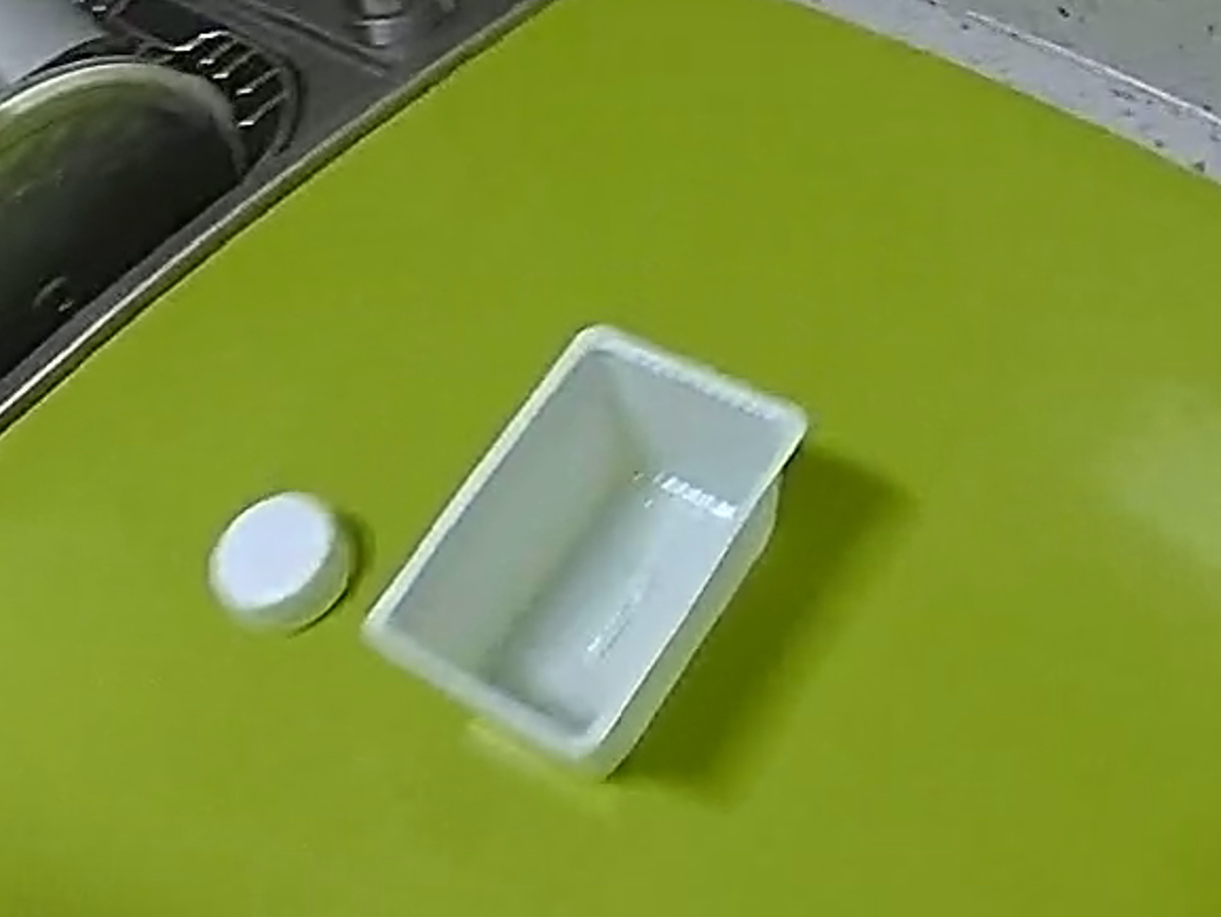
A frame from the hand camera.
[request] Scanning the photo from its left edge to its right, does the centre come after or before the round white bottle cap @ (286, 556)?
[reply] After
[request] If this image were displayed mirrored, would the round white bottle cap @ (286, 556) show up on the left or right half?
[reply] Right
